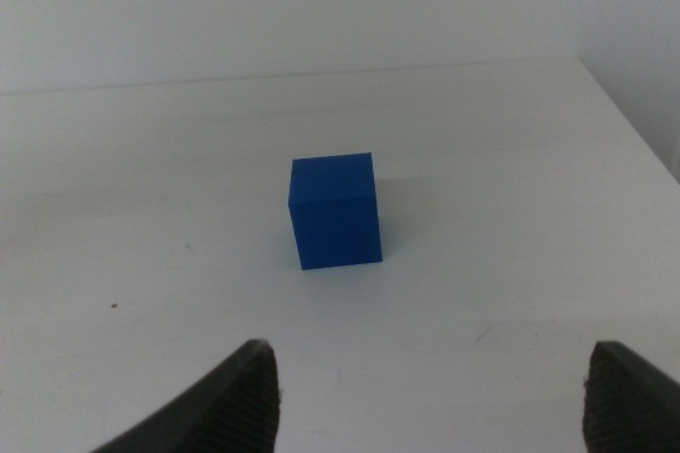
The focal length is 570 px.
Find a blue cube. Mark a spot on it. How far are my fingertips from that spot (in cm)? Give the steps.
Where the fingertips would meet: at (429, 382), depth: about 11.9 cm
Blue cube: at (331, 194), depth: about 32.8 cm
Ahead = object depth - fingertip depth = 32.8 - 11.9 = 20.9 cm
Right of the fingertips: about -4.4 cm
Down from the fingertips: about -5.2 cm
Total distance = sqrt(ahead^2 + right^2 + down^2) = sqrt(20.9^2 + (-4.4)^2 + (-5.2)^2) = 22.0 cm
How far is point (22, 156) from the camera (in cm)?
49.8
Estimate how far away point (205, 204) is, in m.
0.421
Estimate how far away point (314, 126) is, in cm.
52.0
